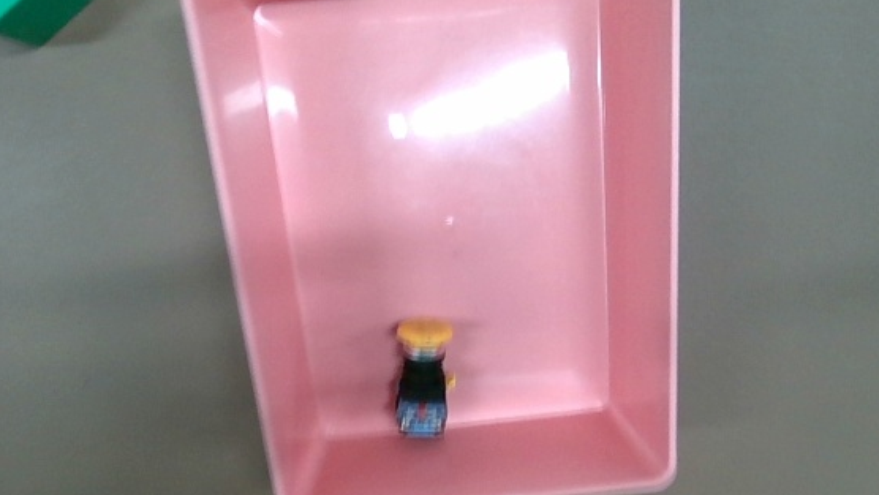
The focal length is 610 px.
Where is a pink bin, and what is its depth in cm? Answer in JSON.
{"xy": [441, 124], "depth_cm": 40.2}
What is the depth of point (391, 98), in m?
0.397
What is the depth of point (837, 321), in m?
0.452
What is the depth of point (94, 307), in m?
0.425
